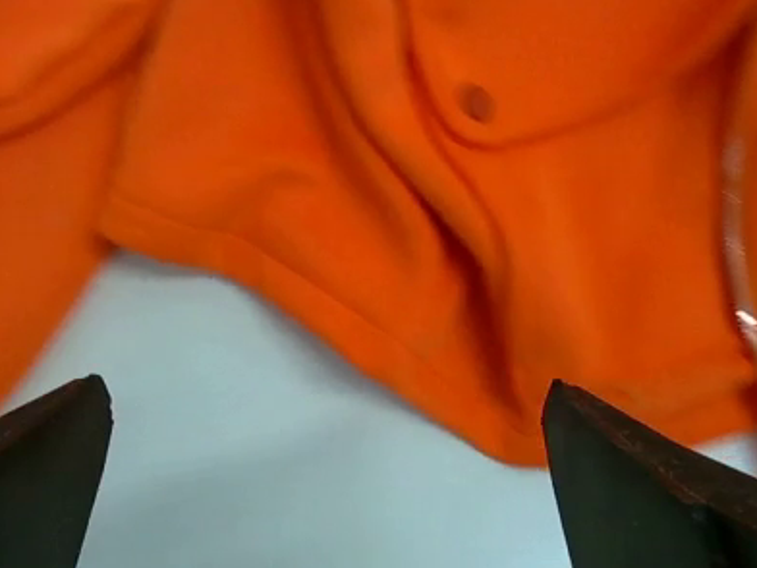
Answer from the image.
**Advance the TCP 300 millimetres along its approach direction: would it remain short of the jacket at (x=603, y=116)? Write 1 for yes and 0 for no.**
0

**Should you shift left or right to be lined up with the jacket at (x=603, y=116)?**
right

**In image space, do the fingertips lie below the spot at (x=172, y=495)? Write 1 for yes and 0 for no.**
0

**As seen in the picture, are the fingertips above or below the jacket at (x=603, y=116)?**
below

